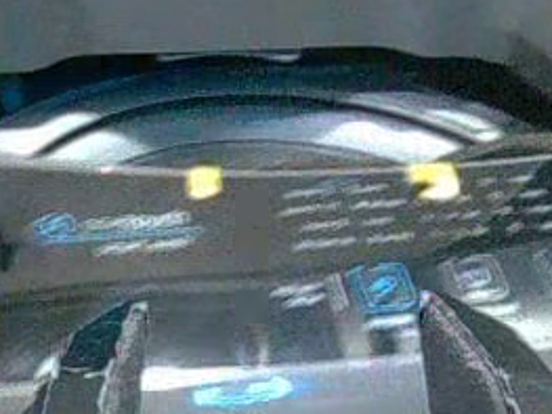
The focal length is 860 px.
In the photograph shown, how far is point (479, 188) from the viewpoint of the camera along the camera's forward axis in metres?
0.329

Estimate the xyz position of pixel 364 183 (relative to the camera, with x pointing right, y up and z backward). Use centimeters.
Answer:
(3.2, 0.8, -32.3)

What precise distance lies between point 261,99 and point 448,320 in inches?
23.77

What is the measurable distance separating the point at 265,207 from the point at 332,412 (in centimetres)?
8.2

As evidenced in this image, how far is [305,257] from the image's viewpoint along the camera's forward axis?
11.61 inches

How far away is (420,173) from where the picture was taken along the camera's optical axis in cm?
33.1

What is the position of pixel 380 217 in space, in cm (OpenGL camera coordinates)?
(3.7, -0.4, -31.2)

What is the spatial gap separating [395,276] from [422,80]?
1.346 ft

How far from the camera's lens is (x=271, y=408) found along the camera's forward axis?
25.7 cm

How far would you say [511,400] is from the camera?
8.7cm

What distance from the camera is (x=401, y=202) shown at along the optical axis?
1.046ft

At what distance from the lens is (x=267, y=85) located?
680mm

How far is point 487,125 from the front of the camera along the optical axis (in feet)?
2.171

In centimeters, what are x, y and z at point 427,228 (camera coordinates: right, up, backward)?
(5.3, -0.8, -31.0)

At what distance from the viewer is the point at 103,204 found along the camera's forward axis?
0.994ft

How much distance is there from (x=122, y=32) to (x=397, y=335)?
15.65 inches
